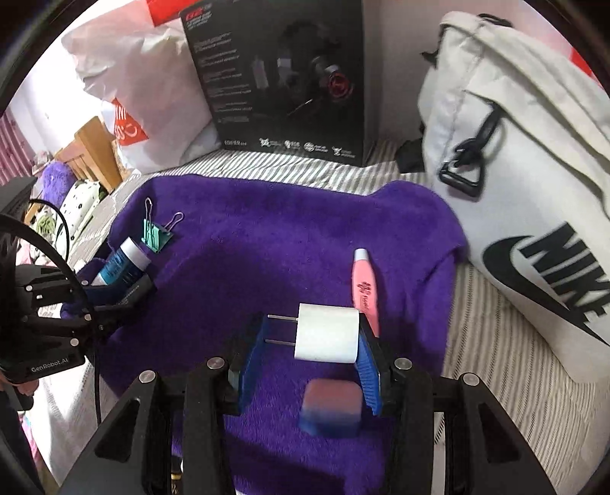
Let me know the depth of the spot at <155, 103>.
0.197 m.
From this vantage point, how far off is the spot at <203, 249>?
Roughly 0.202 m from the viewpoint.
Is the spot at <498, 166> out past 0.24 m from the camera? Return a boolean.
false
